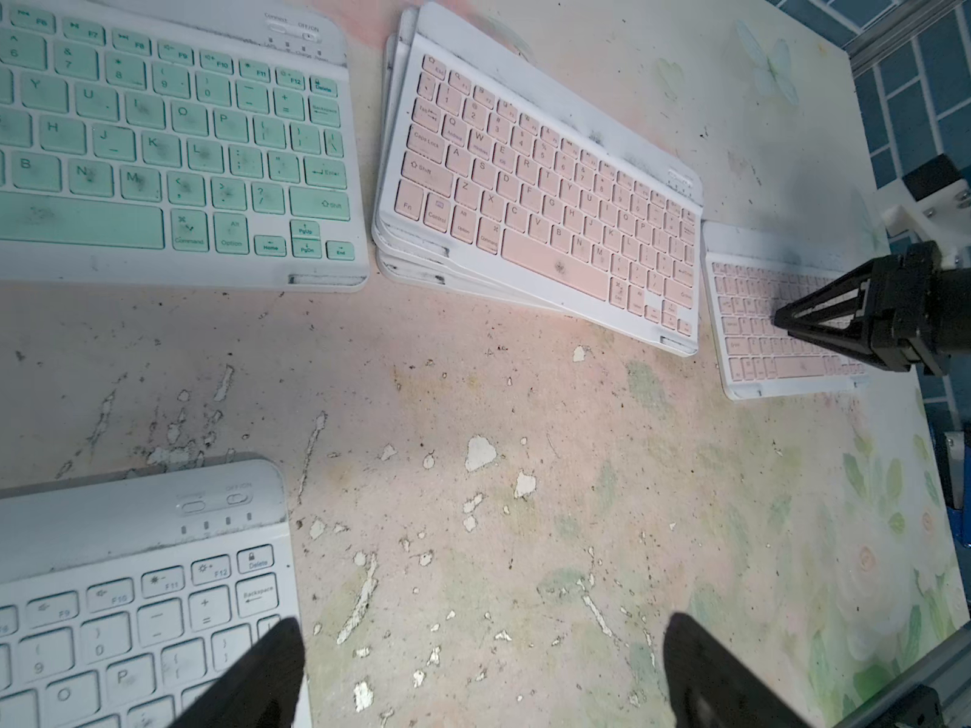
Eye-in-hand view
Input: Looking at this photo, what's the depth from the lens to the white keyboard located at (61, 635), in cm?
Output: Maybe 15.3 centimeters.
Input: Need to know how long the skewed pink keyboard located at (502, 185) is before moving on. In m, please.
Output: I'd say 0.230 meters.
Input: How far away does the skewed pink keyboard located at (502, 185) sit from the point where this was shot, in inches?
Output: About 9.7 inches.
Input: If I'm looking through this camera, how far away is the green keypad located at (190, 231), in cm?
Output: 18.7 centimeters, roughly.
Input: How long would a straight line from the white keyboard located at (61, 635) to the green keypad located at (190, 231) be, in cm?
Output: About 15.9 centimeters, straight-line.
